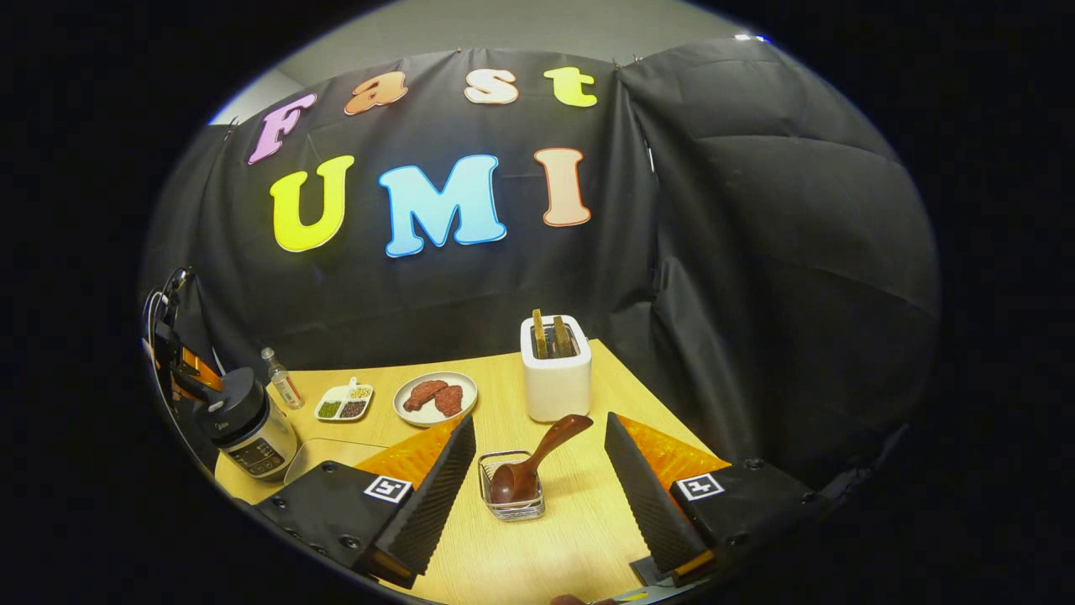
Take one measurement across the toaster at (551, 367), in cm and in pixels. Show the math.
Real size ≈ 11.3 cm
Edge pixels: (524, 371), (591, 363)
Apparent size = sqrt((591 - 524)^2 + (371 - 363)^2) = 67 px
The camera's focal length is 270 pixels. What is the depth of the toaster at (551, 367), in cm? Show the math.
Distance = focal length * real size / apparent size = 270 * 11.3 / 67 = 45.5 cm
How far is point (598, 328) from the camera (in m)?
0.961
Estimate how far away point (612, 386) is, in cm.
56.3
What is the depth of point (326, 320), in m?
0.661
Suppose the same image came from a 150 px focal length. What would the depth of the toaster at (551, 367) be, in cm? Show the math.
Distance = focal length * real size / apparent size = 150 * 11.3 / 67 = 25.3 cm
